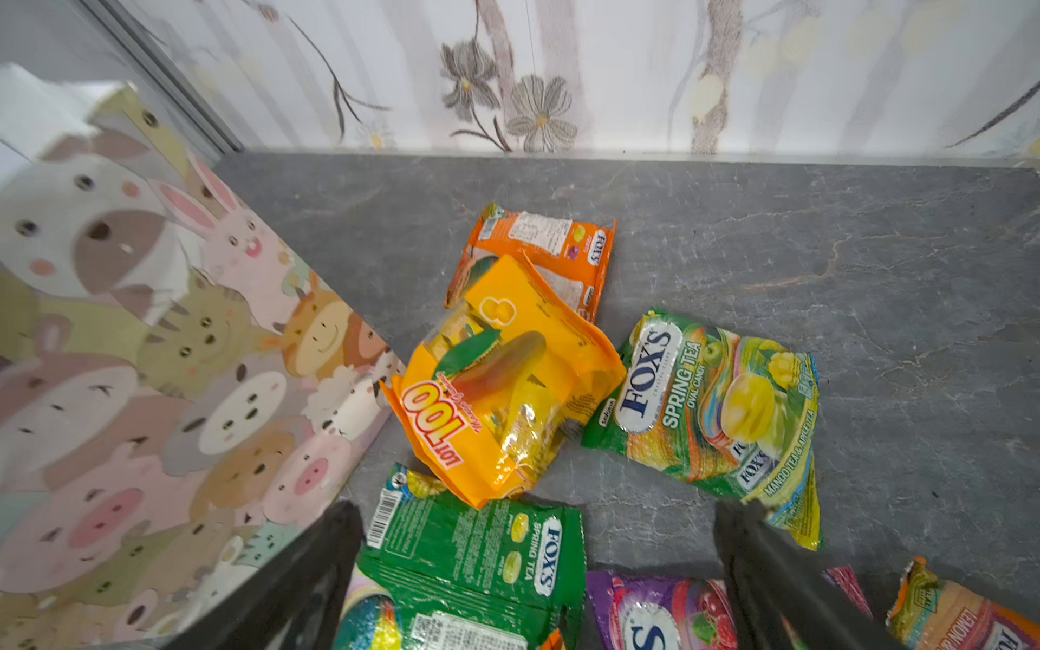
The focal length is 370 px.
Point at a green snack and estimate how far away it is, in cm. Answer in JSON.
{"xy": [482, 574], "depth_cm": 25.0}
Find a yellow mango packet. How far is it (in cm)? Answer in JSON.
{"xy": [507, 380], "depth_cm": 27.1}
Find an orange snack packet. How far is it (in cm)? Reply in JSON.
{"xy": [569, 247], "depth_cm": 38.6}
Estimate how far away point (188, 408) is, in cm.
18.1
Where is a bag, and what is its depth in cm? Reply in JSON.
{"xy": [709, 414], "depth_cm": 26.6}
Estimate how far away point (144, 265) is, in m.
0.149
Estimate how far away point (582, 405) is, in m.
0.278
